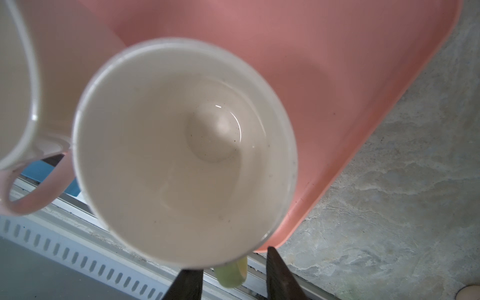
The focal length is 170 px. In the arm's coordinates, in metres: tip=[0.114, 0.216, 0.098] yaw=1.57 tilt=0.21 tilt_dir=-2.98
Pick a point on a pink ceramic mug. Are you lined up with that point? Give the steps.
Pink ceramic mug: pixel (57, 44)
Where the gripper would land: (232, 189)
Gap right in the image ≈ -0.061 m
Gap up in the image ≈ 0.096 m
Image right, in the arm's axes = (cos(yaw), sin(yaw)) = (cos(1.57), sin(1.57)) = (0.001, 1.000)
Image up, in the arm's axes = (-sin(yaw), cos(yaw)) = (-1.000, 0.001)
Move = gap right × image right + gap up × image up = -0.061 × (0.001, 1.000) + 0.096 × (-1.000, 0.001) = (-0.096, -0.061) m
Target = tip + move = (0.114, 0.216) + (-0.096, -0.061) = (0.018, 0.155) m
Length of the move = √((-0.096)² + (-0.061)²) = 0.114 m
Lined up (within 0.02 m)? 0.114 ≥ 0.02, so no
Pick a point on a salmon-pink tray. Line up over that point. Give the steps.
Salmon-pink tray: pixel (339, 55)
Where the gripper would land: (232, 189)
Gap right in the image ≈ 0.090 m
Gap up in the image ≈ 0.116 m
Image right, in the arm's axes = (cos(yaw), sin(yaw)) = (cos(1.57), sin(1.57)) = (0.001, 1.000)
Image up, in the arm's axes = (-sin(yaw), cos(yaw)) = (-1.000, 0.001)
Move = gap right × image right + gap up × image up = 0.090 × (0.001, 1.000) + 0.116 × (-1.000, 0.001) = (-0.116, 0.090) m
Target = tip + move = (0.114, 0.216) + (-0.116, 0.090) = (-0.002, 0.306) m
Length of the move = √((-0.116)² + 0.090²) = 0.147 m
Lined up already (within 0.02 m)? 0.147 ≥ 0.02, so no
